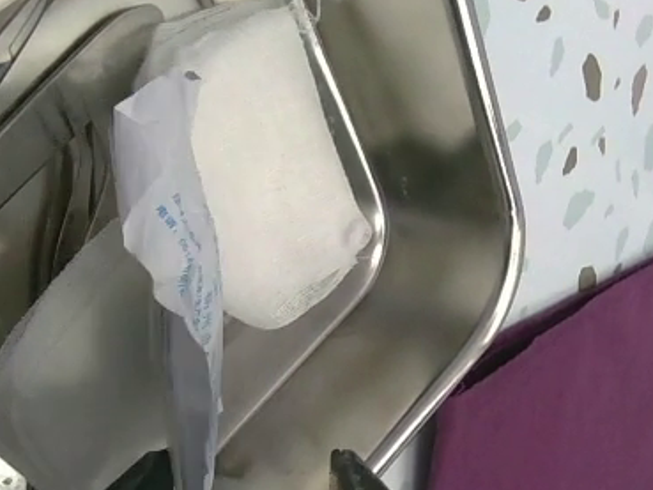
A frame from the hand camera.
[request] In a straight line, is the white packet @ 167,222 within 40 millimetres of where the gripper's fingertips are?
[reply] nope
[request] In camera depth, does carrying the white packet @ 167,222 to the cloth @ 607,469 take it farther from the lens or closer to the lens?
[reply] farther
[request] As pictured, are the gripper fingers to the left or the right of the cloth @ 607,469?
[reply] left
